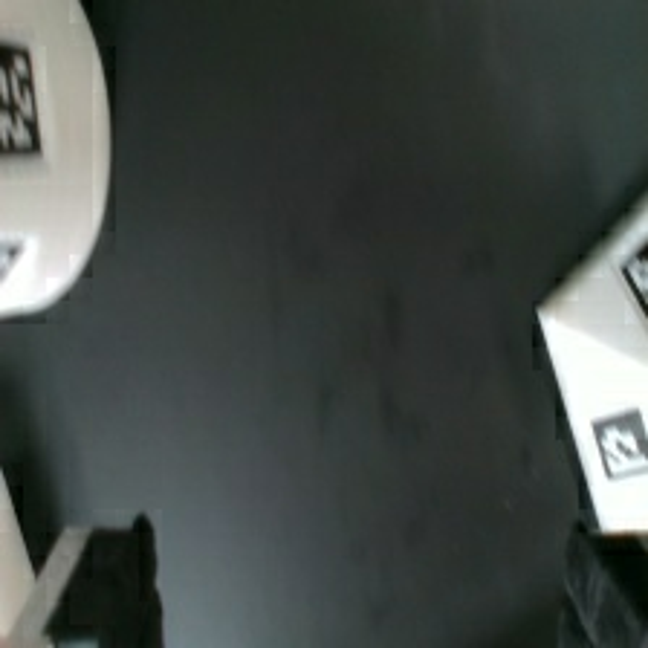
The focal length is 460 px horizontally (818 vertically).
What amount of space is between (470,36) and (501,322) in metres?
0.075

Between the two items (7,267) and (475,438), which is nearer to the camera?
(7,267)

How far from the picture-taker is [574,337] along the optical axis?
209 mm

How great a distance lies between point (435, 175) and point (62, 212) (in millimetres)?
152

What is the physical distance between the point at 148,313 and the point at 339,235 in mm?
88

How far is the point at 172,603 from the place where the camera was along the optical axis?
222mm

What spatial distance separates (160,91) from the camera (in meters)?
0.196

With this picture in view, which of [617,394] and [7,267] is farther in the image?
[617,394]

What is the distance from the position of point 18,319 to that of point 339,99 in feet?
0.500

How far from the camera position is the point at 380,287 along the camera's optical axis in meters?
0.211

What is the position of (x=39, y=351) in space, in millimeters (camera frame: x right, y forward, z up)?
(-130, 205, -8)

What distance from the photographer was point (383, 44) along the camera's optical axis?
19.9 cm

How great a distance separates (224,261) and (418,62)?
3.90 inches

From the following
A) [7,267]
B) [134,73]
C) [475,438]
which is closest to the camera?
[7,267]

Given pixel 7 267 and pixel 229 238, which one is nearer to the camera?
pixel 7 267

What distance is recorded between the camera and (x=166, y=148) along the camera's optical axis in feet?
0.651

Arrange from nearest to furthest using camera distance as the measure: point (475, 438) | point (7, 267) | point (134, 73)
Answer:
point (7, 267) → point (134, 73) → point (475, 438)

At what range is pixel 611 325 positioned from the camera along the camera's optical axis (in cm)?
20.2

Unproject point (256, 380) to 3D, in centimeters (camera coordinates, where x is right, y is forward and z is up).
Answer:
(-3.4, 21.2, -1.6)

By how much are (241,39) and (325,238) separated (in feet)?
0.196

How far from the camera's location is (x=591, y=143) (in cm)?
20.9

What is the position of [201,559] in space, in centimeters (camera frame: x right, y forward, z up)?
(-6.1, 22.0, -6.5)

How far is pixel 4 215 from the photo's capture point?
0.143 m
